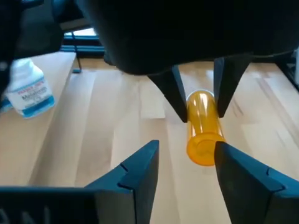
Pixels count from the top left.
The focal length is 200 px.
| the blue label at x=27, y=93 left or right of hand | Left. |
